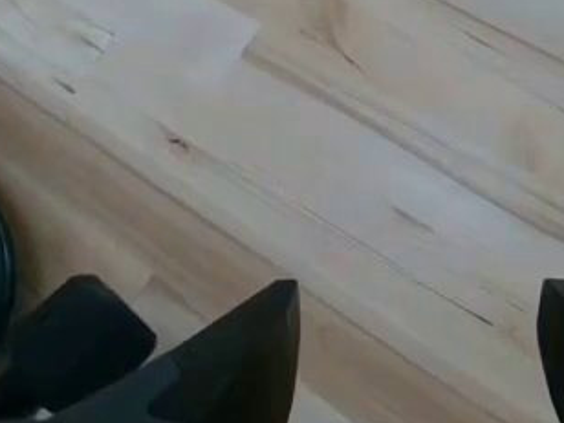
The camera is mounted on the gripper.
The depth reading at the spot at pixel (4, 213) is 13.2 inches.
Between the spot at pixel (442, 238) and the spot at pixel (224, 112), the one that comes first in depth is the spot at pixel (442, 238).
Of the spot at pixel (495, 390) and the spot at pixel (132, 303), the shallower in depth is the spot at pixel (495, 390).
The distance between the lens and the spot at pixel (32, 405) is 8.0 inches.
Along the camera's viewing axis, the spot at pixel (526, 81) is 10.2 inches out.
